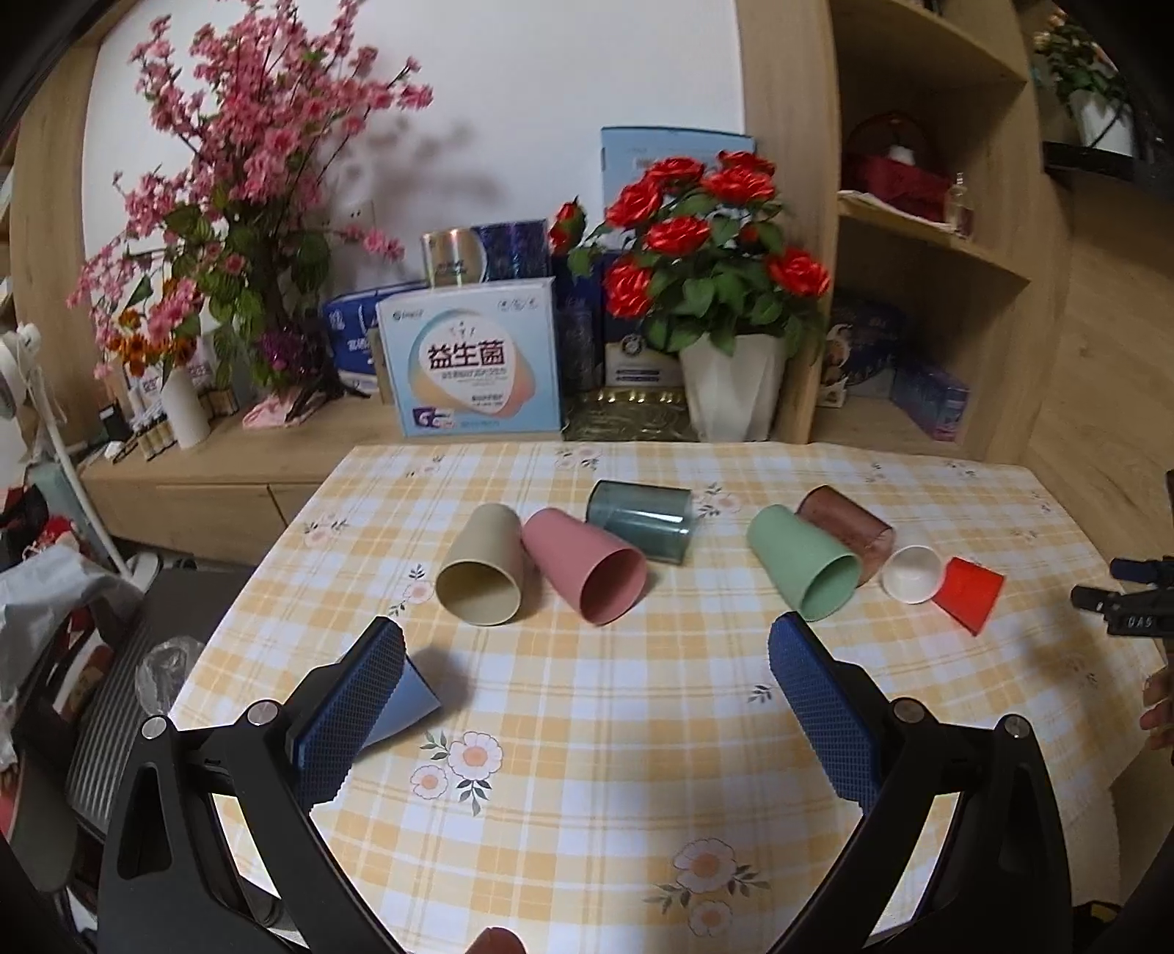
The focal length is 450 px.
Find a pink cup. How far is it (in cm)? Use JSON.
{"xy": [577, 551], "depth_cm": 35.7}
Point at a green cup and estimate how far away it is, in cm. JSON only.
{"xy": [808, 564], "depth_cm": 33.3}
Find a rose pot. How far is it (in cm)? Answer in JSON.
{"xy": [731, 395], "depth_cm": 59.6}
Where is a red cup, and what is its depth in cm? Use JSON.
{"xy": [963, 584], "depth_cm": 31.2}
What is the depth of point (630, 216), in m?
0.452
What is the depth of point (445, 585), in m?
0.361
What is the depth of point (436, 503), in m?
0.526
